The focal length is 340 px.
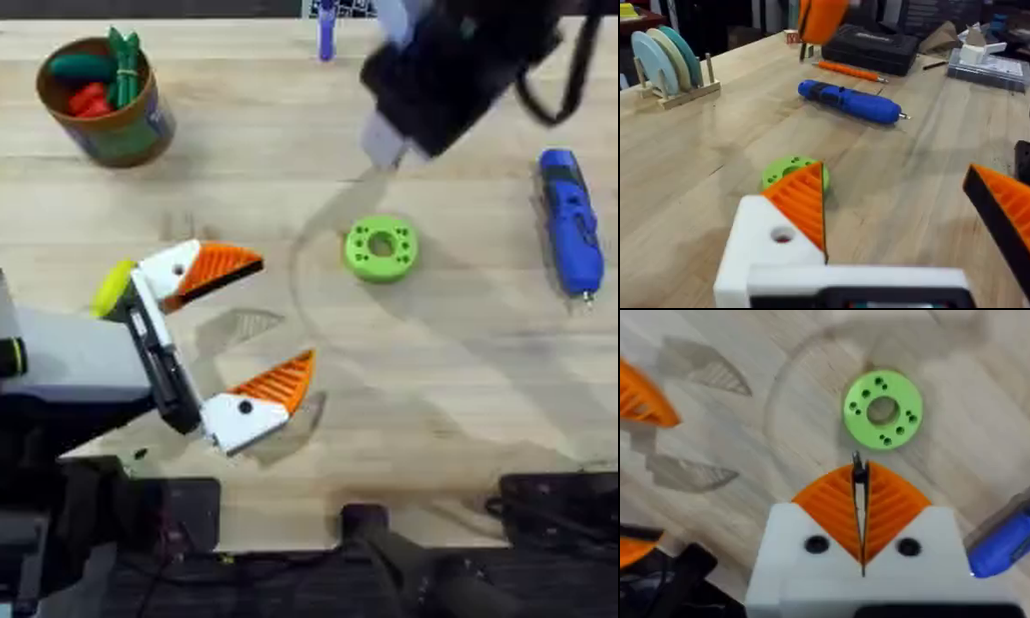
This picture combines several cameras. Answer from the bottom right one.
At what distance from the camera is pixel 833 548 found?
14.0cm

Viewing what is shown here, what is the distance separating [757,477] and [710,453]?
6.3 centimetres

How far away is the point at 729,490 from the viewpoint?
0.44 metres

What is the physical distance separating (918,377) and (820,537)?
285 millimetres

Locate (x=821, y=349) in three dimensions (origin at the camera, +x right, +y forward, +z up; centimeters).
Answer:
(-0.4, 37.2, 12.6)

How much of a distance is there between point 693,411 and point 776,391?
10.0 centimetres

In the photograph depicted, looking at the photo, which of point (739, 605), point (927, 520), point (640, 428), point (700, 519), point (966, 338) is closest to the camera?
point (927, 520)

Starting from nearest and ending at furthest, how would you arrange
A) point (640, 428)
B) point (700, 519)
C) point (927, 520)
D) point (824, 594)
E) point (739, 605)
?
point (824, 594) < point (927, 520) < point (640, 428) < point (700, 519) < point (739, 605)

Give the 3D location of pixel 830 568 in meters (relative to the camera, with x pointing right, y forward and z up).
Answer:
(0.002, 0.129, -0.040)

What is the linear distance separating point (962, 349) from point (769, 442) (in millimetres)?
247

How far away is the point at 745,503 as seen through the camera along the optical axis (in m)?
0.45

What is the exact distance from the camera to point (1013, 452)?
1.315 ft

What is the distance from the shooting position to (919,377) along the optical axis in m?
0.38

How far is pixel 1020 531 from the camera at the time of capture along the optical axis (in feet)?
1.30

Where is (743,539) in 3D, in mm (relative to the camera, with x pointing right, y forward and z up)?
(-109, 464, -100)

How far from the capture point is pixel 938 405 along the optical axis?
38.6cm

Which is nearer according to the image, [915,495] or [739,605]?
[915,495]

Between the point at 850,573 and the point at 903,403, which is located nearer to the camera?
the point at 850,573

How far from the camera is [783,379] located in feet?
1.27

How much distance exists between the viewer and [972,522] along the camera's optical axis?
43.7 cm

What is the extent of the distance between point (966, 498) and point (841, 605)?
37.0 cm

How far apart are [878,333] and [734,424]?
196mm

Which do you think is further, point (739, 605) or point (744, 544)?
point (739, 605)
